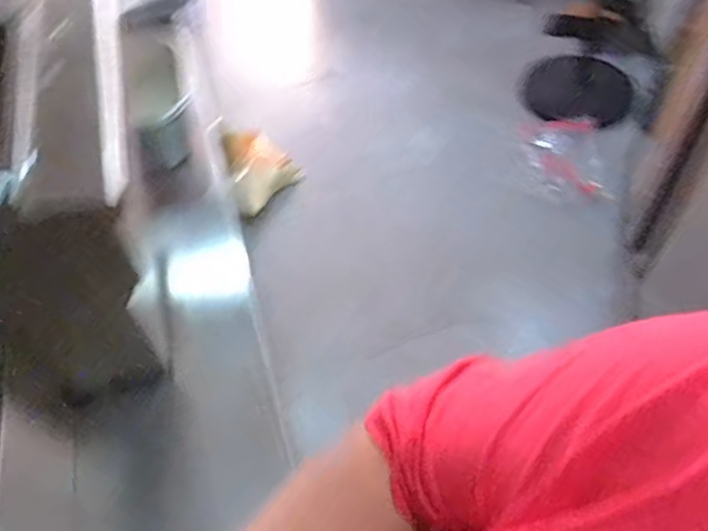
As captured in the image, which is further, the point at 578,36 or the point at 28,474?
the point at 578,36

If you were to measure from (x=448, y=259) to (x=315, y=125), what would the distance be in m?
0.657

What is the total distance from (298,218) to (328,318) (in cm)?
46.5

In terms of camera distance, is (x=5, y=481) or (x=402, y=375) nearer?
(x=5, y=481)

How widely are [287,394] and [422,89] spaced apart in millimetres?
1176

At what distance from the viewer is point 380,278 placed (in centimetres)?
161.3

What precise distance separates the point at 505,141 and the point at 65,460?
4.828ft

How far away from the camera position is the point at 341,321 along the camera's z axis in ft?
4.861

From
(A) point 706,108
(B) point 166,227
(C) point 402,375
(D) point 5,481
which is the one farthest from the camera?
(C) point 402,375

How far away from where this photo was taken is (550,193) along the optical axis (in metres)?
1.749

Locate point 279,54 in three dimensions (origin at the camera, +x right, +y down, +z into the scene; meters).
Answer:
(-0.266, -0.757, 2.179)

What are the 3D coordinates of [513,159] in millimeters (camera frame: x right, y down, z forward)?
(470, -312, 1781)

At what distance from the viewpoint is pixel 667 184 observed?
54.84 inches

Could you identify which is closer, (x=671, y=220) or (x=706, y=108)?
(x=706, y=108)

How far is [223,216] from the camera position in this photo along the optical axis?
0.880 meters

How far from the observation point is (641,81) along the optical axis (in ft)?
6.330

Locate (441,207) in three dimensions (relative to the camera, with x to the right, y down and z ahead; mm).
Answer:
(253, -168, 1754)

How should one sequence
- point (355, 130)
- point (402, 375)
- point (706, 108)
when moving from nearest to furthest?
1. point (706, 108)
2. point (402, 375)
3. point (355, 130)

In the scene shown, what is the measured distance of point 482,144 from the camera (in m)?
1.798

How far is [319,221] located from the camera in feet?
6.087

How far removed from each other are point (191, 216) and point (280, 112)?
1.170 meters

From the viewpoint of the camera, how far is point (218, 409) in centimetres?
74.6

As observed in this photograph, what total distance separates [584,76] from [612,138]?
33.7 cm
